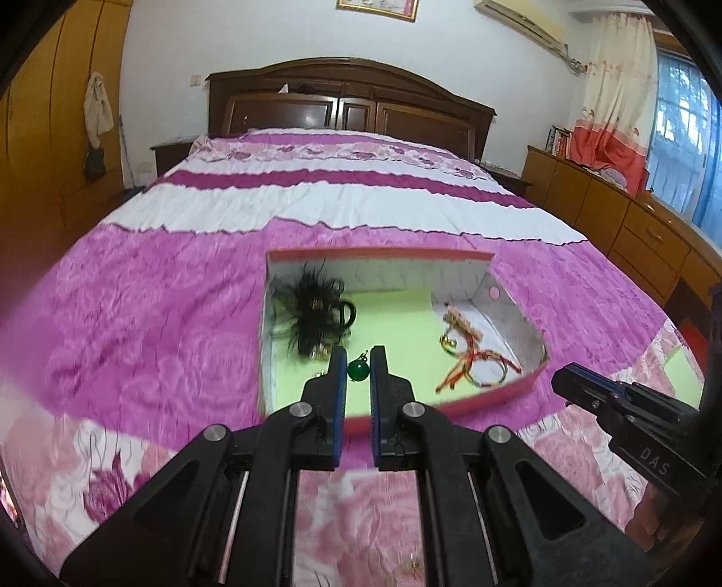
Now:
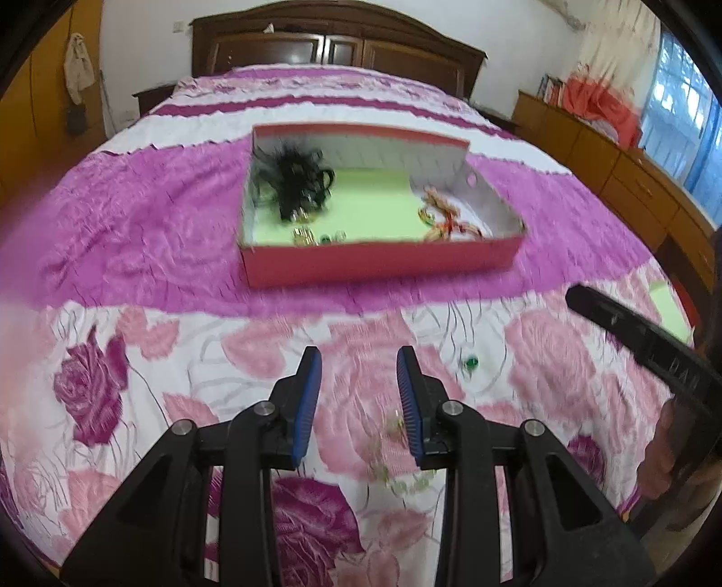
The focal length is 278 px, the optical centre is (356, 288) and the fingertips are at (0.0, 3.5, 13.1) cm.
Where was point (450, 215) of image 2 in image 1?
[472, 340]
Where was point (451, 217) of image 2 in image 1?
[473, 343]
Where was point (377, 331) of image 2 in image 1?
[396, 483]
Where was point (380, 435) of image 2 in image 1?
[396, 574]
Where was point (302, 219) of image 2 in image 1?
[321, 356]
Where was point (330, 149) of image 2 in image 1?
[349, 274]
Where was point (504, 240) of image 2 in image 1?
[528, 375]
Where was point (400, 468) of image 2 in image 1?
out of view
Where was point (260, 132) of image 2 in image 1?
[275, 257]
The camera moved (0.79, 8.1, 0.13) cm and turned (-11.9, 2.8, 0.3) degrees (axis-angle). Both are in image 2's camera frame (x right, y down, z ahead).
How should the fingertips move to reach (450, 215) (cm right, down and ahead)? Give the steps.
Same point in image 1: (472, 340)
Lens distortion: too large to triangulate
Depth by eye ≈ 30.7 cm
Right of the camera ≈ 11.0 cm
Down from the camera ≈ -8.6 cm
From the fingertips = (right, down, depth) − fingertips = (11.0, -8.6, 30.7) − (0.0, 3.5, 13.1) = (11.0, -12.1, 17.6) cm
Would the fingertips close on that exact spot? no
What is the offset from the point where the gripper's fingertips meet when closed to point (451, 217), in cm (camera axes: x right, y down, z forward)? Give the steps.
Same point in image 1: (473, 343)
Lens distortion: too large to triangulate
Depth by eye ≈ 30.5 cm
Right of the camera ≈ 11.1 cm
Down from the camera ≈ -8.2 cm
From the fingertips = (right, down, depth) − fingertips = (11.1, -8.2, 30.5) − (0.0, 3.5, 13.1) = (11.1, -11.7, 17.4) cm
Would the fingertips close on that exact spot? no
